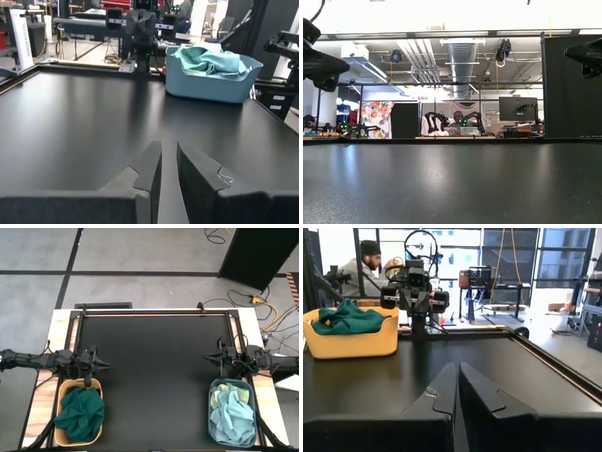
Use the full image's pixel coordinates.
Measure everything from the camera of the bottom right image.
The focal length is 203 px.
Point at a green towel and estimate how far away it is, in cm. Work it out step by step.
Position in the image: (349, 318)
Edges: (318, 317), (382, 316)
Size in the image = √((382 − 318)² + (317 − 316)²) = 64 px
Real size ≈ 18.6 cm
Distance = focal length × real size ÷ size in the image = 203 × 18.6 ÷ 64 = 59.0 cm
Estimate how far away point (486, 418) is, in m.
0.063
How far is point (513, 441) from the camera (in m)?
0.045
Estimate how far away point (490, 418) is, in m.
0.059
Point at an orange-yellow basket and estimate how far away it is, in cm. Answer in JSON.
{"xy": [355, 340], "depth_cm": 55.0}
